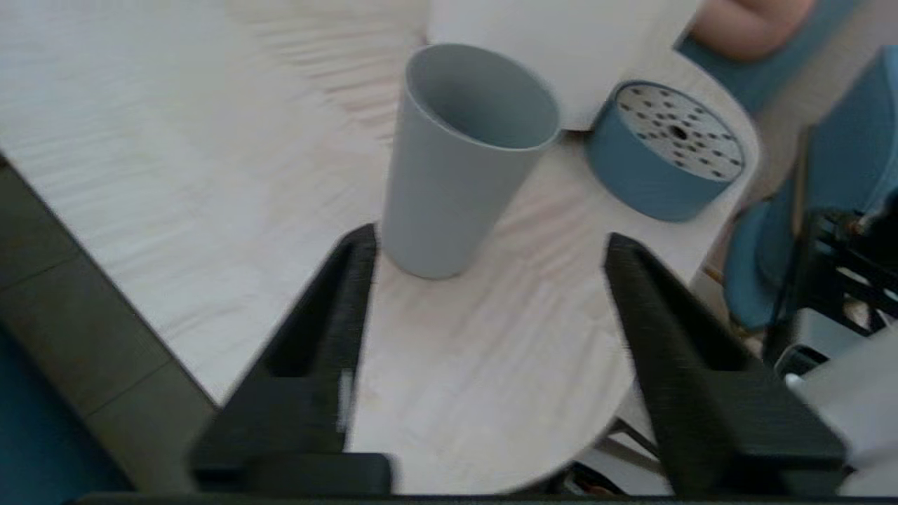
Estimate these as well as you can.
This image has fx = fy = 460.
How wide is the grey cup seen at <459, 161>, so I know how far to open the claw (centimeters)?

Just about 6.9 cm.

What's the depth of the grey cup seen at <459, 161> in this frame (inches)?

It's roughly 8.2 in from the lens.

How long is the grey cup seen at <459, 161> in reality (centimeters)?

It's 13.1 cm long.

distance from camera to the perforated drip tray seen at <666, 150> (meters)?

0.356 m from the camera.

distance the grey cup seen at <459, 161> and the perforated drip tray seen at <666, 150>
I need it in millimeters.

Roughly 225 mm.

